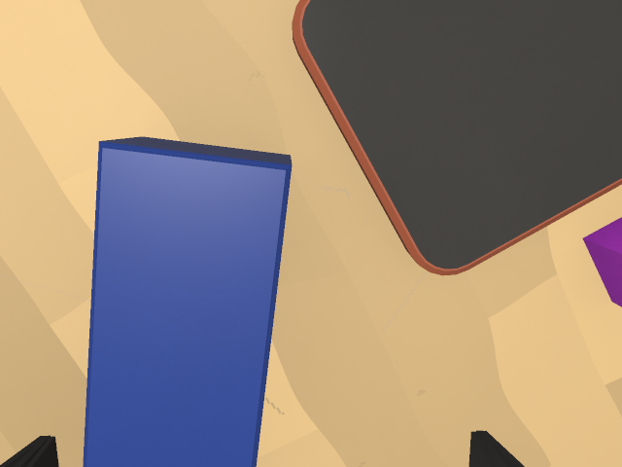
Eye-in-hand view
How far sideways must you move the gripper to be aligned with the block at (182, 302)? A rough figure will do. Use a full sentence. Centering the tool tip on the block at (182, 302) calls for a sideways translation of 13 mm to the left.
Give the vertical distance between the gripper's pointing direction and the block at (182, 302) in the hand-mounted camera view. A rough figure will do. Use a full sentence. The vertical component of the block at (182, 302)'s offset from the gripper axis, in the wrist image, is 44 mm up.
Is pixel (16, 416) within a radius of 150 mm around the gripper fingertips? Yes
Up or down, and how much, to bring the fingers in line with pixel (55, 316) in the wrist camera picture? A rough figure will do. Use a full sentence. Measured in the wrist cam image, pixel (55, 316)'s vertical distance from the end effector's aim line is 29 mm up.
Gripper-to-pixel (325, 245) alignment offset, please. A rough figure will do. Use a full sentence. Aiming the tool tip at pixel (325, 245) without moving forward requires 14 mm to the right and 46 mm up.
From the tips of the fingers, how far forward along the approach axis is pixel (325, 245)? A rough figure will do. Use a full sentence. Moving straight along its axis, the tool tip reaches the level of pixel (325, 245) after 15 mm.
